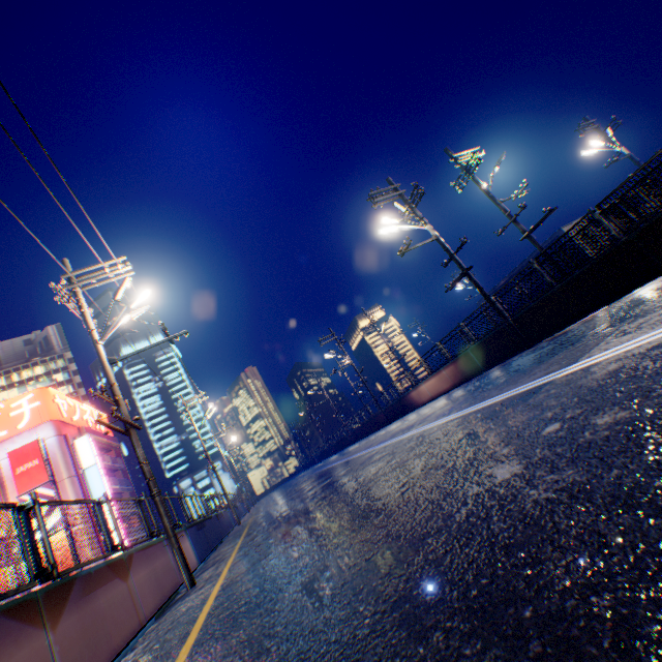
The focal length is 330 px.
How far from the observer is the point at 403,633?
1.54 m

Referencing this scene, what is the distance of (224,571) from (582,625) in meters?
7.40

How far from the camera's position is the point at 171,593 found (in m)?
7.73

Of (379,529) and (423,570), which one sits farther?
(379,529)

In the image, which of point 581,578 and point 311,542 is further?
point 311,542

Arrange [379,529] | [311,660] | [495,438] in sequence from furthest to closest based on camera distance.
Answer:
[495,438], [379,529], [311,660]

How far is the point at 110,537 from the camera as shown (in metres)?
6.87

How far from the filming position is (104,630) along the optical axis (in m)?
4.87

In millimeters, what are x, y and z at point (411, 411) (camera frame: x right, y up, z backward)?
(5858, -5858, -24188)

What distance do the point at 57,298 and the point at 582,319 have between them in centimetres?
1589

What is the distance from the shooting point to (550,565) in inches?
54.4

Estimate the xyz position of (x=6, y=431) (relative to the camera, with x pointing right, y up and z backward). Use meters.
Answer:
(-32.18, -10.01, -32.84)

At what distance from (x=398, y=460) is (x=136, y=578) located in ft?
18.5

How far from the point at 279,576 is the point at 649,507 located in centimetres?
371

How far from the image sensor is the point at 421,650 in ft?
4.51

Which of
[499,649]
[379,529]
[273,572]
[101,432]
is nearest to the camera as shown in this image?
[499,649]

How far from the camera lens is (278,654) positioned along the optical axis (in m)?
2.08

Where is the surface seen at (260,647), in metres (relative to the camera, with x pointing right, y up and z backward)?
(-0.50, -2.24, -2.34)

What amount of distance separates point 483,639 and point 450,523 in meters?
1.17

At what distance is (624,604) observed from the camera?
103 cm

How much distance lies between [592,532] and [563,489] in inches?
19.5

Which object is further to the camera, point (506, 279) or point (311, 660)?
point (506, 279)

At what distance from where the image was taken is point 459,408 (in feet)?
27.9
